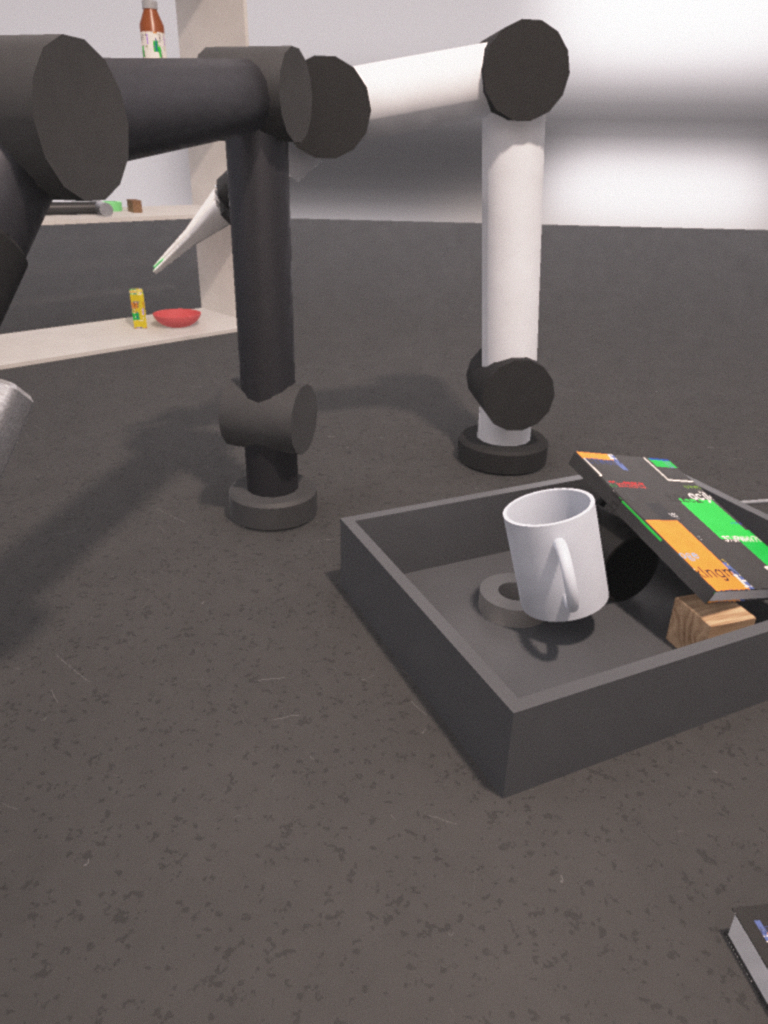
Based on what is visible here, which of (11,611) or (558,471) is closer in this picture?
(11,611)

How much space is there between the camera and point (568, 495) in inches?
26.09

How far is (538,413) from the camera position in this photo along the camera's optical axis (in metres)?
0.98

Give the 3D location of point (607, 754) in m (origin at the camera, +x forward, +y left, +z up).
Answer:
(0.533, -0.162, -0.176)

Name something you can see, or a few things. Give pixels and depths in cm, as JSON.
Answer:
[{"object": "mug", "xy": [553, 546], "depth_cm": 60.9}]

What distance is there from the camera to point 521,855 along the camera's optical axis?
0.46 meters

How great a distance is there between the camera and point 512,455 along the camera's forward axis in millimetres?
989

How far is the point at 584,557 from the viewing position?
61.7 cm

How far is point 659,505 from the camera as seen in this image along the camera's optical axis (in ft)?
2.29

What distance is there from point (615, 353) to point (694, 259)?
1.94 metres

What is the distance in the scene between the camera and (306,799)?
1.632 feet

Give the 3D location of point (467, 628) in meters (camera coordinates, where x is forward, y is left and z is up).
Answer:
(0.675, -0.077, -0.107)

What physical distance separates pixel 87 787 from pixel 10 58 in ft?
1.43

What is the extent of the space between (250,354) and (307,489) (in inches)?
6.86

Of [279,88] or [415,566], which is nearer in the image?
[279,88]

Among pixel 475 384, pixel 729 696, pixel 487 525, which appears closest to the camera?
pixel 729 696

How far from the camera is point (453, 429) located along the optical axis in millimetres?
1171

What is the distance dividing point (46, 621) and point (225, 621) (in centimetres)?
16.4
